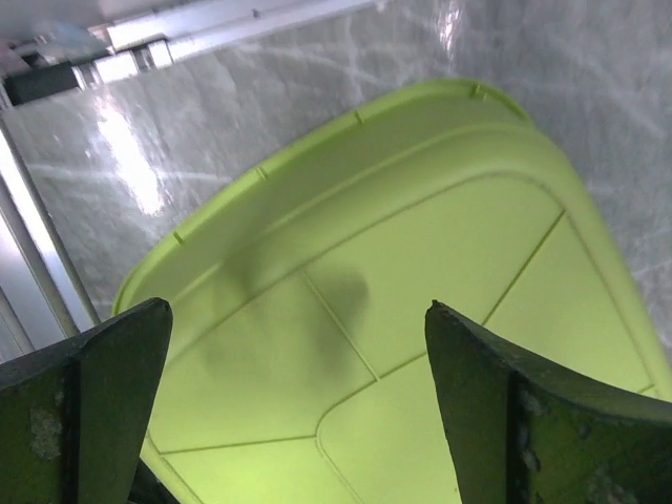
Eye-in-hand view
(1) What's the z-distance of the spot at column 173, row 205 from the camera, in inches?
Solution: 9.6 in
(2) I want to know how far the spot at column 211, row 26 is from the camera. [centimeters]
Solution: 22.7 cm
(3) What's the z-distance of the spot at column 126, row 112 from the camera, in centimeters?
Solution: 22.7 cm
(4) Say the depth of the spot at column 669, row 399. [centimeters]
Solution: 22.5 cm
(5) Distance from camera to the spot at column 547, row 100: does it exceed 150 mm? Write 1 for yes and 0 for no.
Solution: 1
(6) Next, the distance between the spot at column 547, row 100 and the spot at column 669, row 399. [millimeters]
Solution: 163 mm
